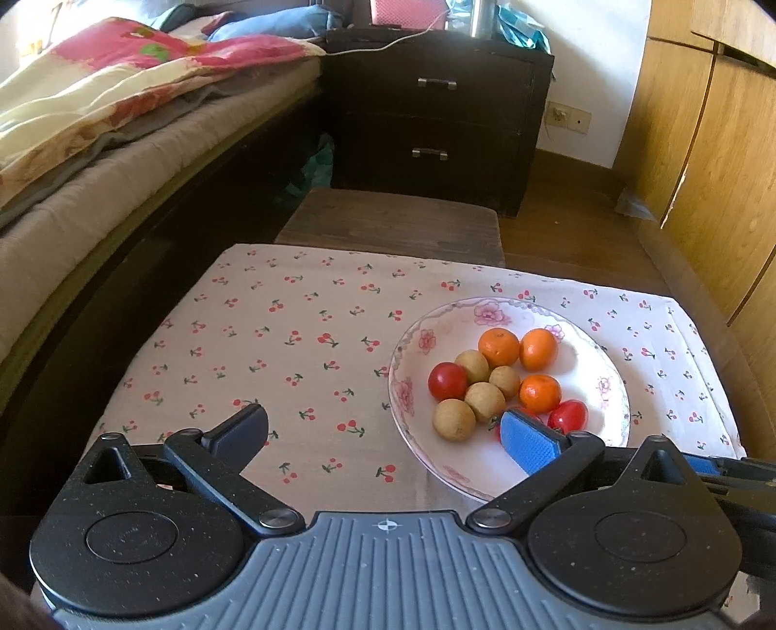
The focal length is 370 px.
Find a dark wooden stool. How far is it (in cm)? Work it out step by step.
Pixel: (393, 223)
Opposite edges: (293, 214), (500, 236)
Span in pixels = sqrt((500 - 293)^2 + (236 - 214)^2) = 208 px
Physical span: about 26.7 cm
Depth = focal length * physical span / span in pixels = 370 * 26.7 / 208 = 47.5 cm
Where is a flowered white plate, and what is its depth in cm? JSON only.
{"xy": [585, 383], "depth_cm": 26.3}
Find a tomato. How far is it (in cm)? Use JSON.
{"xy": [568, 416], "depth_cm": 22.4}
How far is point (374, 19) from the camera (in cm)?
75.6
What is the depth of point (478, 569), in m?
0.048
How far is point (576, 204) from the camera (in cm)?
106.3
